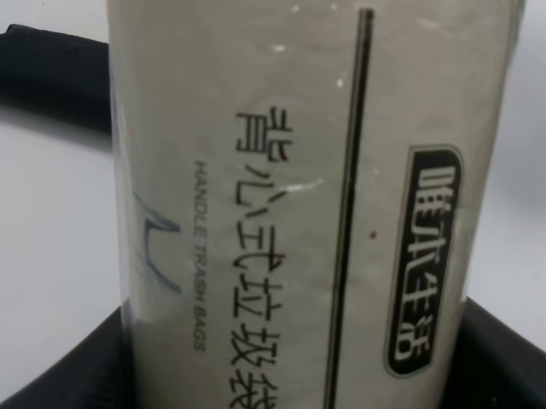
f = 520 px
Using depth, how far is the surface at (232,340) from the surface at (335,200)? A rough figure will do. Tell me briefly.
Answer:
22 millimeters
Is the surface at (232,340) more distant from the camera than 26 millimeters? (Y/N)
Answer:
Y.
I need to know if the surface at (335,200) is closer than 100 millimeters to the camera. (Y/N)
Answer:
Y.
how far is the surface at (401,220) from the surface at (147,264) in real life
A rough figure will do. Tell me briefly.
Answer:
Around 32 millimeters.
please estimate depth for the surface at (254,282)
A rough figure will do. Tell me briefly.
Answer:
61 millimeters from the camera.
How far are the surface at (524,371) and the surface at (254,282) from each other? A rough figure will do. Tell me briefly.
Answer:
roughly 41 millimeters
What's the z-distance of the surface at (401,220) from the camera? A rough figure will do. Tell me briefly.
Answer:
Maybe 63 millimeters.
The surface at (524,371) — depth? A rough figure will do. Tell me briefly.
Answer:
Somewhere near 72 millimeters.
